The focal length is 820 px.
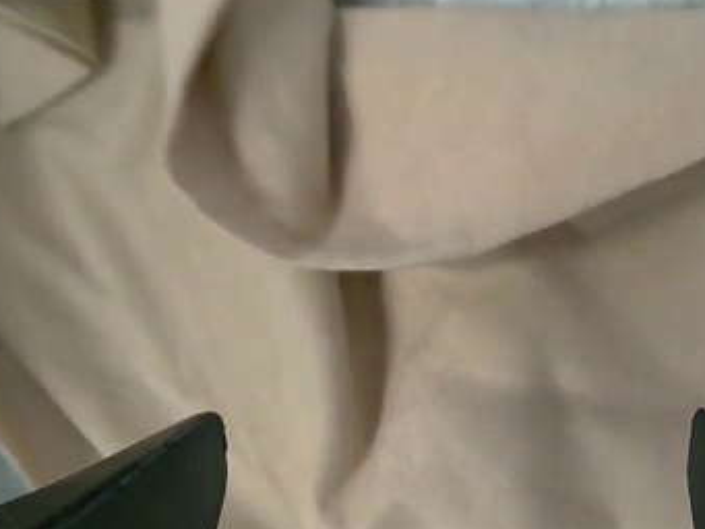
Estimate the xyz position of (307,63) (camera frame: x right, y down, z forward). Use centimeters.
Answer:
(-1.0, -4.9, 20.8)

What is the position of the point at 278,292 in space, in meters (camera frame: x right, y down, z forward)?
(-0.020, 0.008, 0.232)

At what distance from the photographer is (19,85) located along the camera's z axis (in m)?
0.269

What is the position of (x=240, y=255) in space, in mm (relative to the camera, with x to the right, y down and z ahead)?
(-30, -2, 236)

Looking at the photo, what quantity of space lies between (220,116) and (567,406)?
110 millimetres

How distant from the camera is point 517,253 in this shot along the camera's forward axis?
0.618 feet

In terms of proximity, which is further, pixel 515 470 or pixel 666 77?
pixel 515 470

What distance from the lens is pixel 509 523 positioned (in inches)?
8.14

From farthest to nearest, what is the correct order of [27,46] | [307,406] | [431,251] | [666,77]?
[27,46] > [307,406] > [431,251] > [666,77]

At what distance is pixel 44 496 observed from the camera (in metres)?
0.108

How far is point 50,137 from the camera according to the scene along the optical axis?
0.268m

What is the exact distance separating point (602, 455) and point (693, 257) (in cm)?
5.4

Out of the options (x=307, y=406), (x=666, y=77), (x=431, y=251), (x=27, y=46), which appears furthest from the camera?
(x=27, y=46)

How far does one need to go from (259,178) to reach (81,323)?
10.4 centimetres

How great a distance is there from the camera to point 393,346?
0.214 meters

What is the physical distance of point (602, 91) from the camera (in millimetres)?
169

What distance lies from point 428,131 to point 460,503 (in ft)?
0.322

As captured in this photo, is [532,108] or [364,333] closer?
[532,108]

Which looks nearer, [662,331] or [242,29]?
[662,331]

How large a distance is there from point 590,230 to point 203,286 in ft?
0.391

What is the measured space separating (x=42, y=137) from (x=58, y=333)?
6.5cm

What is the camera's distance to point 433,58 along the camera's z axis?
0.623ft

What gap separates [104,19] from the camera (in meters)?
0.244
